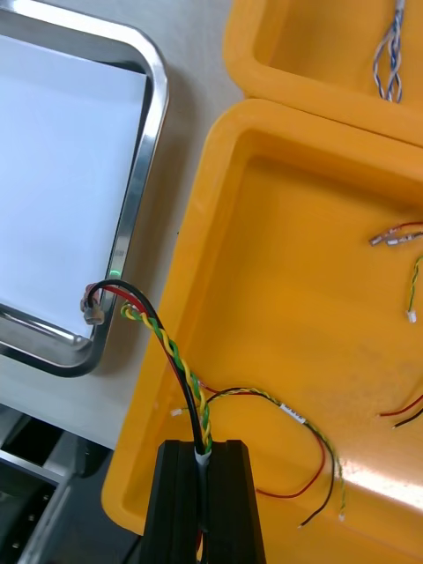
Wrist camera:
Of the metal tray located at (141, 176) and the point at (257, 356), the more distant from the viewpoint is the point at (257, 356).
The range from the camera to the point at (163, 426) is 0.30m.
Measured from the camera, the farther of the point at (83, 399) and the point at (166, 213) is the point at (83, 399).
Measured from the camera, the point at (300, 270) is 0.26m away.
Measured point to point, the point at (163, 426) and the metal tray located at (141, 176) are 0.20m apart.
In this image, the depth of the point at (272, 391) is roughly 0.28m.
